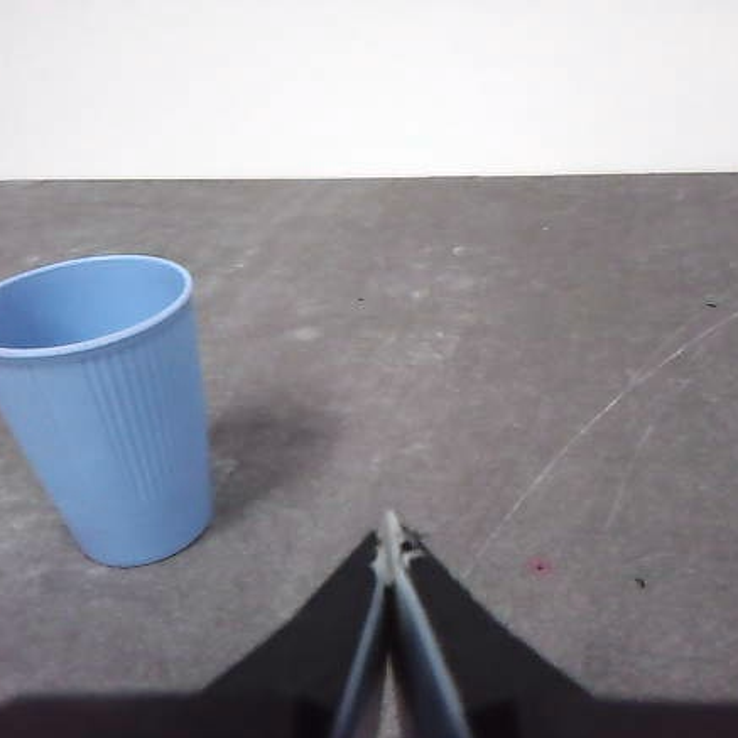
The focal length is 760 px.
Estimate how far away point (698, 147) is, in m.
0.68
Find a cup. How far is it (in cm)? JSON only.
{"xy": [97, 404], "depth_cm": 25.9}
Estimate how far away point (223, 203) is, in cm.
71.7
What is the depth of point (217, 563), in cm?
30.9
